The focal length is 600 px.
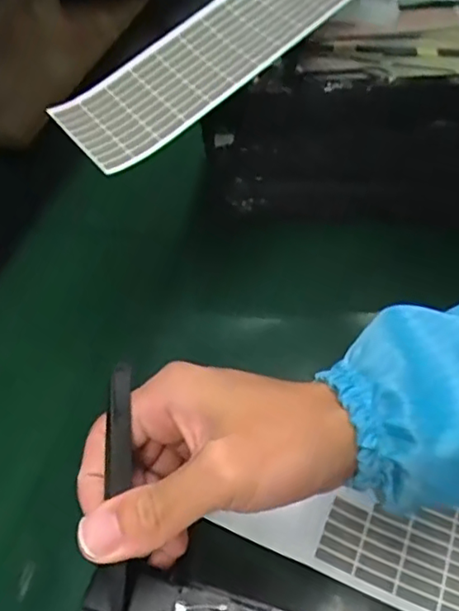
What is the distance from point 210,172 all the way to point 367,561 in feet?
1.00

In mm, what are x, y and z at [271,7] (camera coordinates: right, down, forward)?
(30, -211, 413)

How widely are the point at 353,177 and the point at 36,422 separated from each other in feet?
0.98

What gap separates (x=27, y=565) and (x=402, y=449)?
0.705 ft

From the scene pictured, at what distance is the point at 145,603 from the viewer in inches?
10.31

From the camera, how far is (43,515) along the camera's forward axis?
1.144ft

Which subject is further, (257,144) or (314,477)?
(257,144)

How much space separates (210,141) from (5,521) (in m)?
0.30

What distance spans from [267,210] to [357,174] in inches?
3.09

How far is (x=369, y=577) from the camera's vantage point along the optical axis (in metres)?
0.32

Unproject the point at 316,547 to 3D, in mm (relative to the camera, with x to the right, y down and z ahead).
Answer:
(46, 126, 322)

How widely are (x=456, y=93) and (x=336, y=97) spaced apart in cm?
8.4

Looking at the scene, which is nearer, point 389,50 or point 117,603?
point 117,603

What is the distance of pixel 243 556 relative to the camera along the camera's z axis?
32.2 cm

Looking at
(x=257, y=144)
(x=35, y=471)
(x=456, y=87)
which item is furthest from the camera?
(x=257, y=144)

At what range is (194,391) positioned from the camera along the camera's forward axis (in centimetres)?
25.9

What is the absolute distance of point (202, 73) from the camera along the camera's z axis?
39.7 centimetres

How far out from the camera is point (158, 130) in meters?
0.38

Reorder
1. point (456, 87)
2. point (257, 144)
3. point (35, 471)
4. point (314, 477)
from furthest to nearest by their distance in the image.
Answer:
1. point (257, 144)
2. point (456, 87)
3. point (35, 471)
4. point (314, 477)

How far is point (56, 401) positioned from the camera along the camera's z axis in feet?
1.36

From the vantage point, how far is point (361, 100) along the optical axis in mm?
430

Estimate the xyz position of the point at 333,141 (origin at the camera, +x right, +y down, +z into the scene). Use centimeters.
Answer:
(8.0, -12.6, 45.5)

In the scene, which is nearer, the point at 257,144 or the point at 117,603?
the point at 117,603
